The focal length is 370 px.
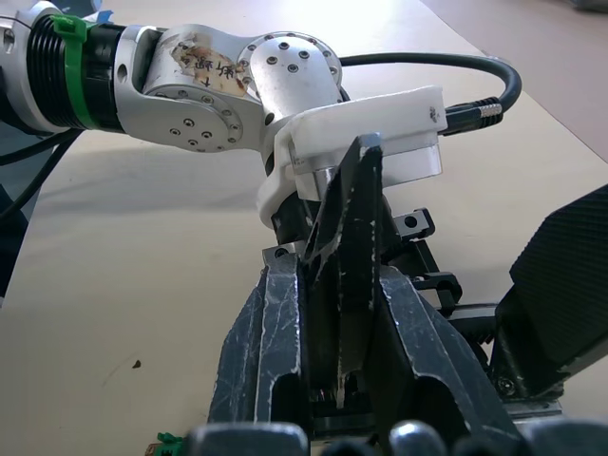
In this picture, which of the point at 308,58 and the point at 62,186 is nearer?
the point at 308,58

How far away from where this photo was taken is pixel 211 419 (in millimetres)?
55

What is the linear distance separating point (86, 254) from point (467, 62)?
22.8cm

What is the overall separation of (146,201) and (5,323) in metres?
0.098

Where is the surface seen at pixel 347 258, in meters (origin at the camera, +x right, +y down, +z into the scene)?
(0.007, 0.006, 0.069)

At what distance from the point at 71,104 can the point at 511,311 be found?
0.712ft

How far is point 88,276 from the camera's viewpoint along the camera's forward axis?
0.204 metres

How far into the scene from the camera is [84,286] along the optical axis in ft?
0.657

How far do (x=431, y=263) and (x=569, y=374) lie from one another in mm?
57

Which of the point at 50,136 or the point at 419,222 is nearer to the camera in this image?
the point at 419,222

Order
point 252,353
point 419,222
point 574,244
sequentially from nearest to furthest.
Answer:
point 252,353 < point 574,244 < point 419,222

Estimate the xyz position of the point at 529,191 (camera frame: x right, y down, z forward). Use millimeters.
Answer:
(143, -23, 238)

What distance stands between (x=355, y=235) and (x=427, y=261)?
0.084 metres

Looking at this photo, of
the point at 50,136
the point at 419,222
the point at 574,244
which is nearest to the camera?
the point at 574,244

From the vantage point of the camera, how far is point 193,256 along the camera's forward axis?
211 mm

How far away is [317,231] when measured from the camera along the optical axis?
82 mm

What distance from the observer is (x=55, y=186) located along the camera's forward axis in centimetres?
25.0

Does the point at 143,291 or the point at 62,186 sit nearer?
the point at 143,291

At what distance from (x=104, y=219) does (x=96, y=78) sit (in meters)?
0.088

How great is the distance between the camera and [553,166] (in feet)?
0.830

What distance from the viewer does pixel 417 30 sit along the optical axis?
0.387m

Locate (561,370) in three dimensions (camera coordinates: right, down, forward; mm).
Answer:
(67, 38, 98)

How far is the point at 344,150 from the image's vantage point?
112 mm
